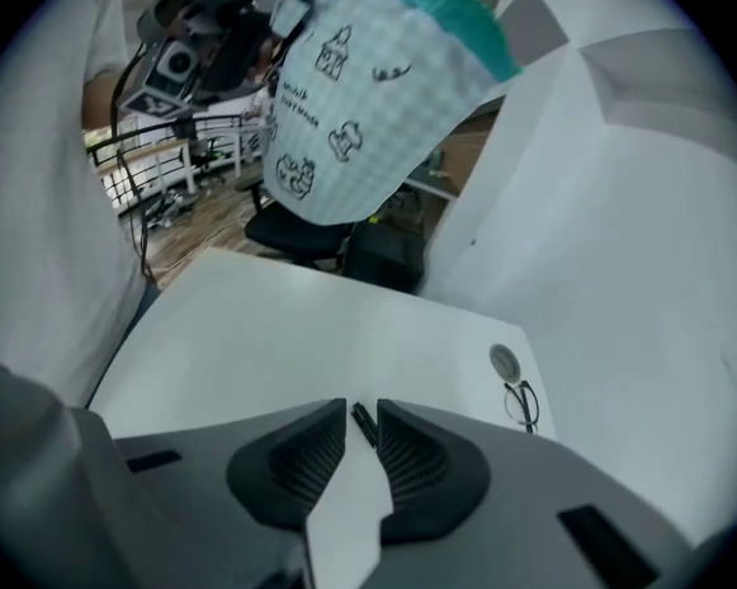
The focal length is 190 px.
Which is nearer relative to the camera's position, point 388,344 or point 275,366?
point 275,366

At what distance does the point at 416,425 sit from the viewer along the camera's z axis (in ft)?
0.231

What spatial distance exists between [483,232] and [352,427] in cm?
66.8

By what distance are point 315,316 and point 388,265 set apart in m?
0.778

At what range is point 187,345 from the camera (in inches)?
5.91

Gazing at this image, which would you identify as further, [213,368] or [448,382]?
[448,382]

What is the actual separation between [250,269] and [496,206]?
67.1cm

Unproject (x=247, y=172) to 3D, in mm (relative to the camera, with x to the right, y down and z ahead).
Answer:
(-1953, -2044, 2531)

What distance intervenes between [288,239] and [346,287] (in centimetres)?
67.7

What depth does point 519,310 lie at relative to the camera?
528 mm

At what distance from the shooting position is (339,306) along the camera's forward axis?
0.248 meters

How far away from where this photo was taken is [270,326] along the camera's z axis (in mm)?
199

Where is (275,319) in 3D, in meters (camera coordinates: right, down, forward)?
(-0.108, 0.028, 0.207)

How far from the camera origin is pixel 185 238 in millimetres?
1216

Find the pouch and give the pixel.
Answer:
(368, 100)

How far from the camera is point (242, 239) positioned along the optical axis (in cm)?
139.8

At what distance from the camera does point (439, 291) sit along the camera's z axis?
0.779 m

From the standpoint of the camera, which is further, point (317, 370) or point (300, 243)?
point (300, 243)
